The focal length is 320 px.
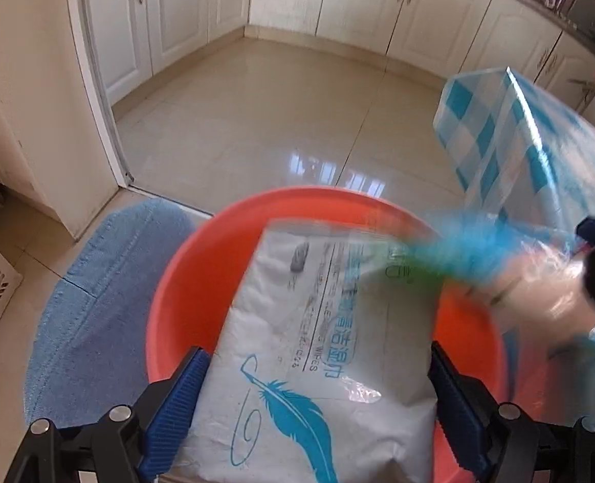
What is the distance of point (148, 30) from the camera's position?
90.5 cm

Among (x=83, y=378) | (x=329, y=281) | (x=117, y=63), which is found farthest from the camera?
(x=117, y=63)

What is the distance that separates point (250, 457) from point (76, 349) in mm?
174

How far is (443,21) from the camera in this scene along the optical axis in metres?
1.177

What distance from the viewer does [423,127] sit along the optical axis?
1.240 metres

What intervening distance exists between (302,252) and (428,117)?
56.49 inches

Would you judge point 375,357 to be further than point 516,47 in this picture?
No

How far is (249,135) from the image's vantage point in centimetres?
104.8

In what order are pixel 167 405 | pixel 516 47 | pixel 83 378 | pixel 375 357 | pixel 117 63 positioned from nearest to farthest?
pixel 167 405, pixel 375 357, pixel 83 378, pixel 117 63, pixel 516 47

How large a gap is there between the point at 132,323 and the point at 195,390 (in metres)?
0.155

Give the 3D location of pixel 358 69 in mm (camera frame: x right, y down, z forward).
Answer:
(316, -941, 1495)

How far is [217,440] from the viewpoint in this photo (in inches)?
3.18

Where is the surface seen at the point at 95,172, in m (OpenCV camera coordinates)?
(-0.553, -0.198, 0.716)

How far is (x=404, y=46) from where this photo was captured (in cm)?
137.6

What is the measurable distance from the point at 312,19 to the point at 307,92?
600 mm

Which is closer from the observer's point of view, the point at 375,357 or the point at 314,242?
the point at 375,357

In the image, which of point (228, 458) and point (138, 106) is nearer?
point (228, 458)

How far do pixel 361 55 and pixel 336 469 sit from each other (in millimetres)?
1856

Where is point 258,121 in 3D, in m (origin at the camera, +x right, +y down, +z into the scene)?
(-0.149, -0.444, 1.099)

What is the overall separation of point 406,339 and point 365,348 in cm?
1.6

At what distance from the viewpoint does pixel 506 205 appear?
221 millimetres

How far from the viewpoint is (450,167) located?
109.7cm

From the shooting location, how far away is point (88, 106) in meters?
0.589
